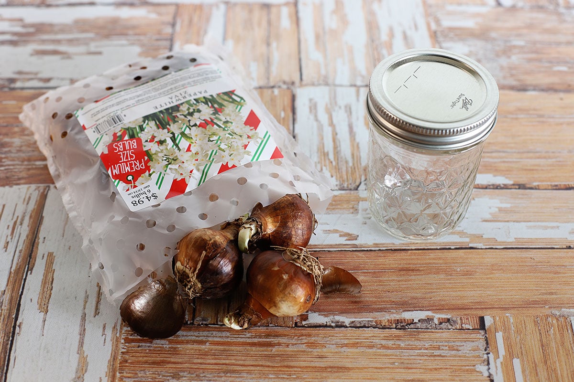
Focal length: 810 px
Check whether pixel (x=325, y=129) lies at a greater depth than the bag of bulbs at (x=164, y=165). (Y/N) Y.
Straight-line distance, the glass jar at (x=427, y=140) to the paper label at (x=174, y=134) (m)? 0.167
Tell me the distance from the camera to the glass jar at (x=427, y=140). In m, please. 0.457
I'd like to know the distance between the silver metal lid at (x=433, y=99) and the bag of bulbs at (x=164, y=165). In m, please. 0.171
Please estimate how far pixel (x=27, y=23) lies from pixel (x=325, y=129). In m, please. 0.288
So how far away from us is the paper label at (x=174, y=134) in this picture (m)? 0.525
